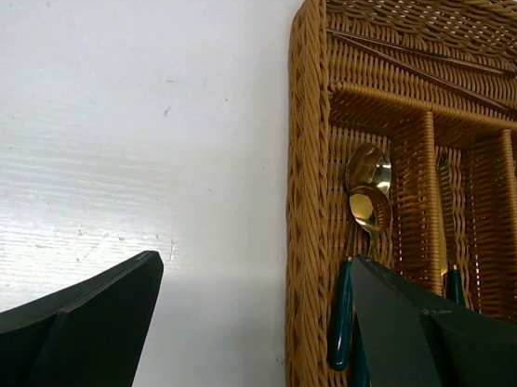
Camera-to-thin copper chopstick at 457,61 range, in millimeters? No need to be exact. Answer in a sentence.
I'd say 370mm.

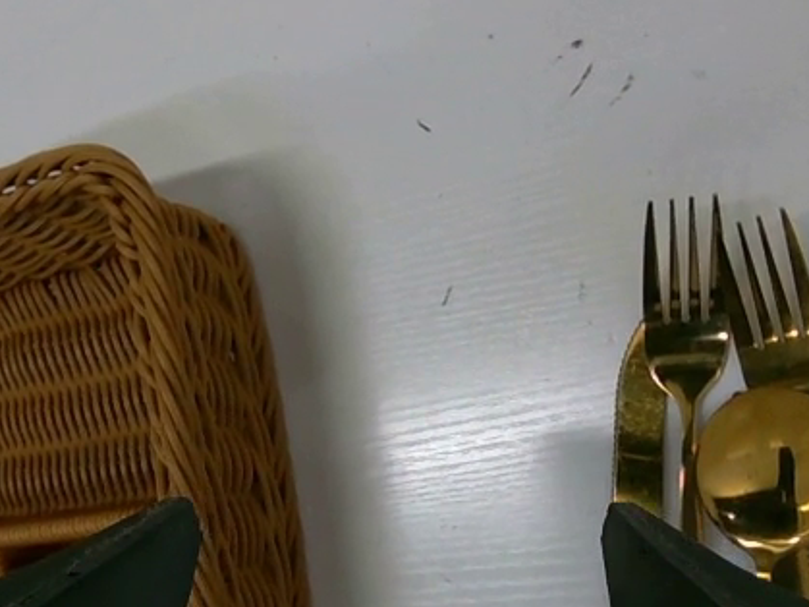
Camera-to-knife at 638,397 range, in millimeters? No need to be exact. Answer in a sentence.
I'd say 232mm.

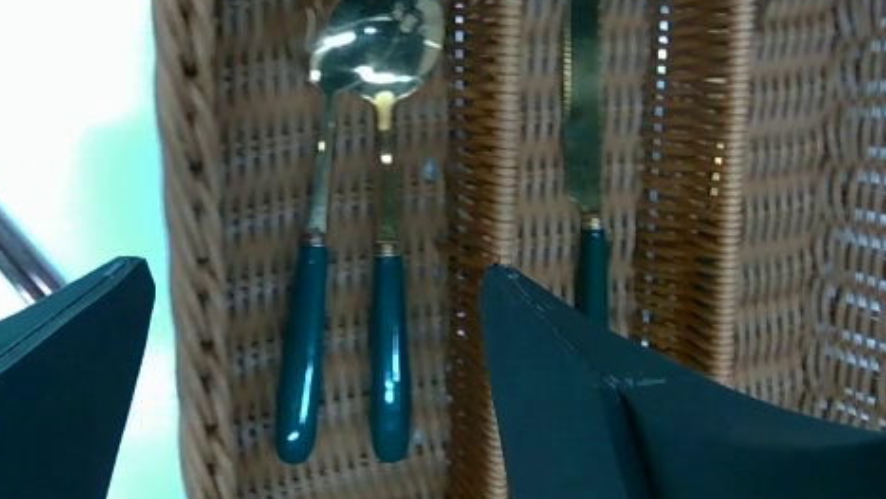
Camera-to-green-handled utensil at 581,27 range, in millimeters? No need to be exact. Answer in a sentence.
I'd say 284mm.

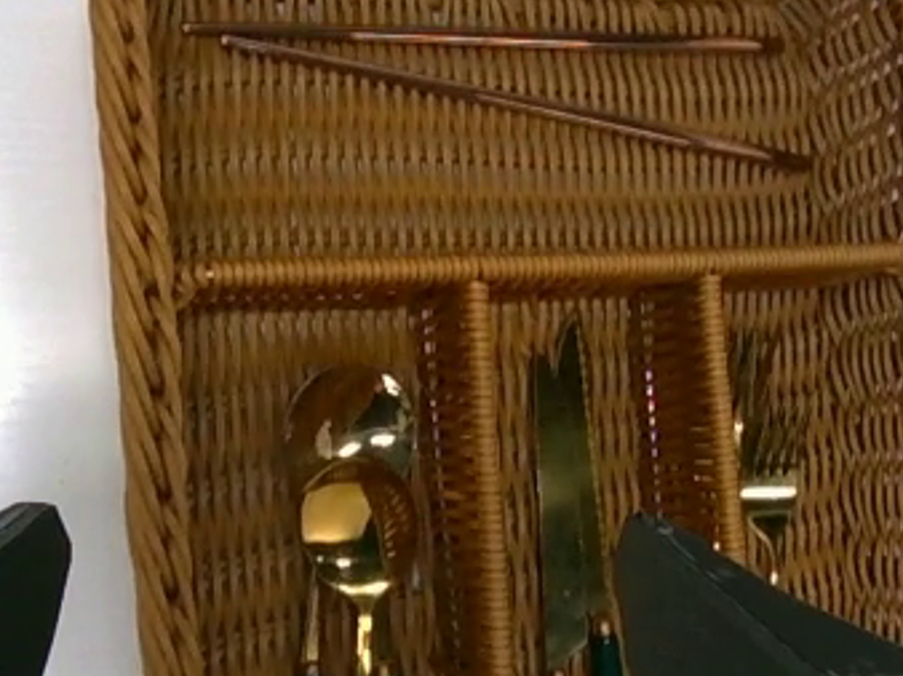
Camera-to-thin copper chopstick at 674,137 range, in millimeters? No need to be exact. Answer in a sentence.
I'd say 392mm.

